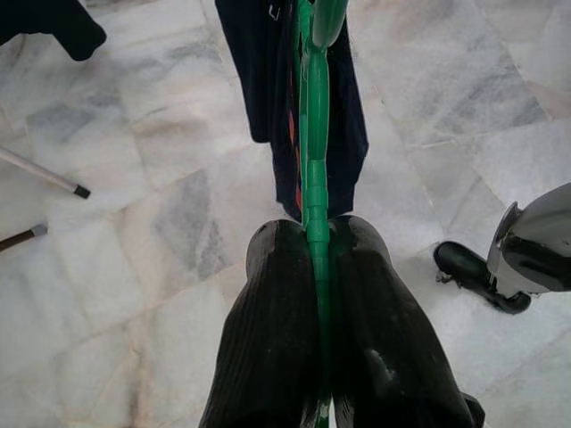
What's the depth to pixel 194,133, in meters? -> It's 0.874 meters away.
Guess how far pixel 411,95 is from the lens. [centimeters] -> It's 83.7 centimeters away.
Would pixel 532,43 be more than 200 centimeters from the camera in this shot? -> No.
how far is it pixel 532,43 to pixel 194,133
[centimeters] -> About 83.3 centimeters, straight-line.
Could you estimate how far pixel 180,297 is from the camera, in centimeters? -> Estimated at 78.4 centimeters.
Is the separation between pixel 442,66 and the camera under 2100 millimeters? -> Yes.
